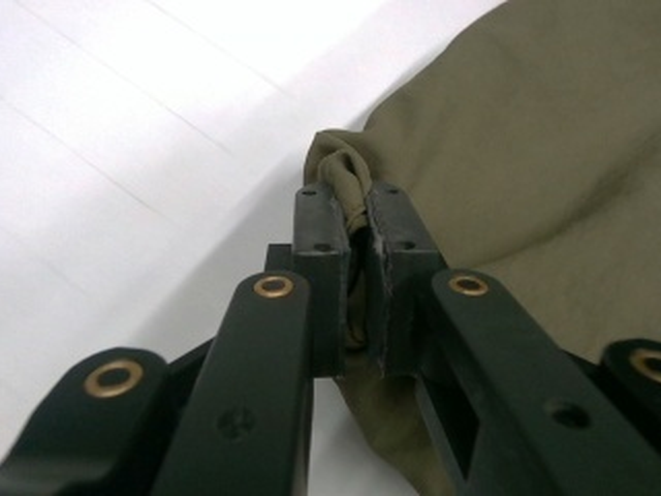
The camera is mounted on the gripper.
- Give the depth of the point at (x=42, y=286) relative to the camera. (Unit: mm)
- around 124 millimetres
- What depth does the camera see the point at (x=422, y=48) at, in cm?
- around 17.7 centimetres
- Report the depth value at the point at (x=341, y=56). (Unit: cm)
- around 16.9 centimetres
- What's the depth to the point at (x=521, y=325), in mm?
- around 68 millimetres
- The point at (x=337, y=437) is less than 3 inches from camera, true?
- no
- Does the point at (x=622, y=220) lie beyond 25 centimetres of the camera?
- no
